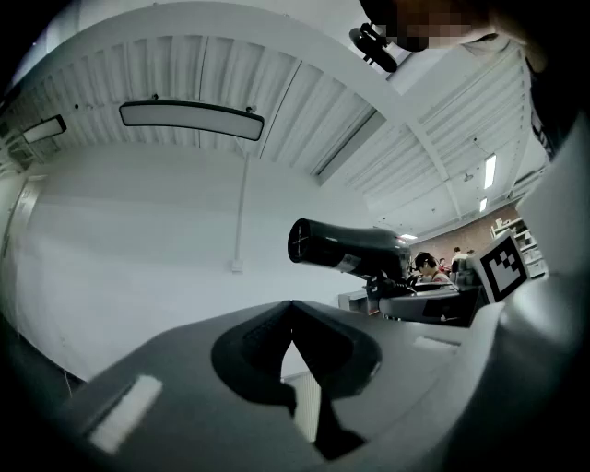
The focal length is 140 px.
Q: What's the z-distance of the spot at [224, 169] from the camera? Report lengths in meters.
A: 1.27 m
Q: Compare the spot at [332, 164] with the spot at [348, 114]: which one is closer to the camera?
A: the spot at [348, 114]
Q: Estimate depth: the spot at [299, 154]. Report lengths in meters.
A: 1.55 m
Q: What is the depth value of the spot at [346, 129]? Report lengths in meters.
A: 1.26 m
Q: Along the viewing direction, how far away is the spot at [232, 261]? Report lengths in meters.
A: 1.03 m
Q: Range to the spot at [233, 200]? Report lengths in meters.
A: 1.20 m
